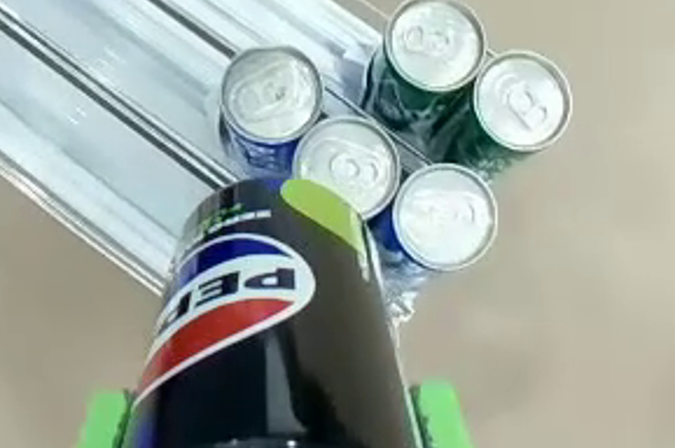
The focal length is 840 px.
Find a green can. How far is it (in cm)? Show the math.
Location: (519, 108)
Edges: (472, 93), (550, 144)
Span in pixels = sqrt((550 - 472)^2 + (144 - 93)^2) = 93 px
Physical span ≈ 4.8 cm
Distance from the camera = focal length * physical span / span in pixels = 840 * 4.8 / 93 = 43.4 cm
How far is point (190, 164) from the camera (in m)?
0.54
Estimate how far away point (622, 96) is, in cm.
55.6
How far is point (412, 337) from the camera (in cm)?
52.9
